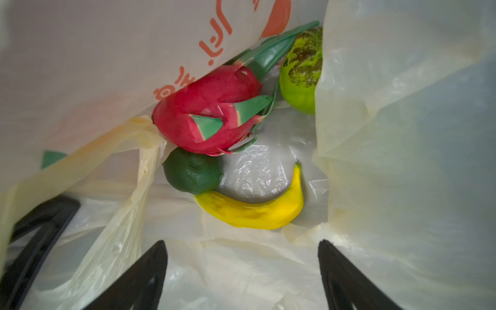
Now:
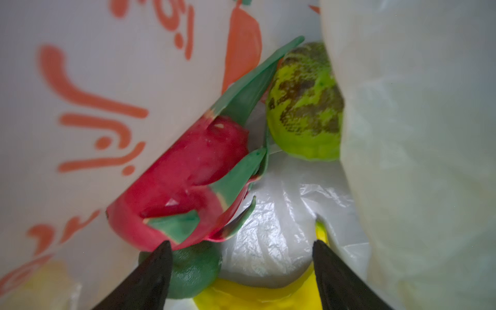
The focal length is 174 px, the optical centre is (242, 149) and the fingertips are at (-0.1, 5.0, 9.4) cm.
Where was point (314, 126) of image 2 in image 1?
[308, 80]
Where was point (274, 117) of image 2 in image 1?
[285, 72]
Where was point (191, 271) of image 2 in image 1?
[202, 173]
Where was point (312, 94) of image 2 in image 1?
[312, 59]
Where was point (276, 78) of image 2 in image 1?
[292, 46]
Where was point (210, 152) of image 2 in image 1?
[236, 86]
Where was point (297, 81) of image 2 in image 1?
[305, 49]
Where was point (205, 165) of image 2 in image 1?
[232, 92]
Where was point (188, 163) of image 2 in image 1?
[221, 88]
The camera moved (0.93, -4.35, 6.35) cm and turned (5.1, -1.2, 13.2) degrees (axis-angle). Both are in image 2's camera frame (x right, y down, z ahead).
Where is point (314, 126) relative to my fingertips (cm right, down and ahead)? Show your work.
Same point in image 1: (308, 80)
Lens distortion: small, but non-square pixels can throw off triangulation
Estimated depth ≈ 9.7 cm
Right of the camera = (x − centre x) × depth ÷ focal length = (314 − 242) × 9.7 ÷ 174 = 4.0 cm
Down from the camera = (y − centre y) × depth ÷ focal length = (126 − 149) × 9.7 ÷ 174 = -1.3 cm
From the fingertips = (right, down, depth) − fingertips = (4.0, -1.3, 9.7) − (-0.1, 5.0, 9.4) = (4.1, -6.3, 0.3) cm
Between the fingers? no
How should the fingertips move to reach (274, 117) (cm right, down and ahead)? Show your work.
Same point in image 1: (285, 72)
Lens distortion: small, but non-square pixels can throw off triangulation
Estimated depth ≈ 11.2 cm
Right of the camera ≈ 2.0 cm
Down from the camera ≈ -1.9 cm
From the fingertips = (right, down, depth) − fingertips = (2.0, -1.9, 11.2) − (-0.1, 5.0, 9.4) = (2.1, -6.9, 1.8) cm
Between the fingers? no
